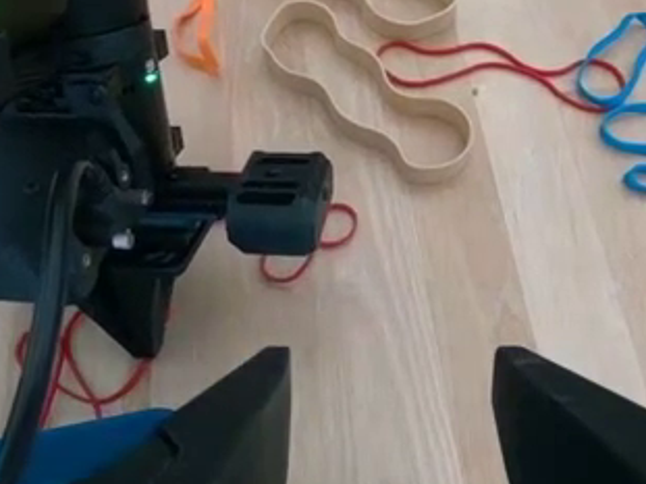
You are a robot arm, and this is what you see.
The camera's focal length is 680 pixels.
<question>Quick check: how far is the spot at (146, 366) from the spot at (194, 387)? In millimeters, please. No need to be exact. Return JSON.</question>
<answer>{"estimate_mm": 26}</answer>
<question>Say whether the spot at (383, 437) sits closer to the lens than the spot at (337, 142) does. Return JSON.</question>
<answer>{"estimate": true}</answer>
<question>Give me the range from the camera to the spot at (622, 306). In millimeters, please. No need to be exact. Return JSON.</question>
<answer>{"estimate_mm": 332}</answer>
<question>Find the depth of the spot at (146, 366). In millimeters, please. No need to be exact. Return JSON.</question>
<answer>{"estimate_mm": 324}</answer>
